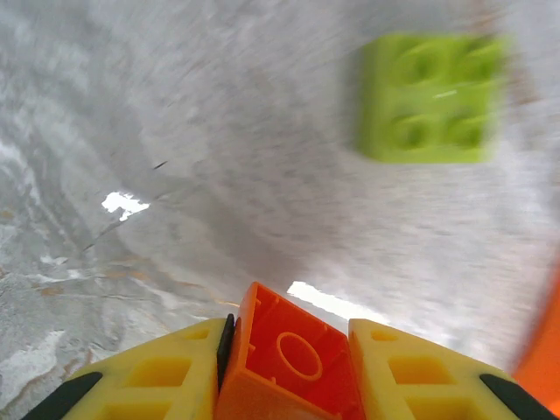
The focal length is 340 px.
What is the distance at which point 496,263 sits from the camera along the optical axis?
12.6 centimetres

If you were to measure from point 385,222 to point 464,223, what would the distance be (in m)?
0.029

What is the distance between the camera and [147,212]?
107mm

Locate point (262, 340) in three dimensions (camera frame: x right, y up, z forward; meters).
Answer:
(-0.006, -0.034, 0.089)

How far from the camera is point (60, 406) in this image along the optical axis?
53 millimetres

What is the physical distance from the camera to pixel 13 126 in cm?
9.6

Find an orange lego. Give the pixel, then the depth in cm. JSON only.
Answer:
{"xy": [289, 368], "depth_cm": 7.9}

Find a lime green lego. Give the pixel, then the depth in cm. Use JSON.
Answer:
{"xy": [430, 98], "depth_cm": 8.6}

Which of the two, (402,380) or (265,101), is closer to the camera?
(402,380)

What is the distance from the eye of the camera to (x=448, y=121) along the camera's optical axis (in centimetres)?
8.9

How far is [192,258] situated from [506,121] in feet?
0.366

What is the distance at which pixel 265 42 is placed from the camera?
97 mm

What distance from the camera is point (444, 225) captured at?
11.9 cm

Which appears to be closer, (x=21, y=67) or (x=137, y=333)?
(x=21, y=67)

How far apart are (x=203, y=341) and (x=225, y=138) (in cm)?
5.7

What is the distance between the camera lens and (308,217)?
0.113 meters

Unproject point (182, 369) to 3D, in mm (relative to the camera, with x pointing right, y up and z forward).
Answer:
(-21, -33, 70)

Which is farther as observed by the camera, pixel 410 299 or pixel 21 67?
pixel 410 299

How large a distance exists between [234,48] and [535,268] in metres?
0.132
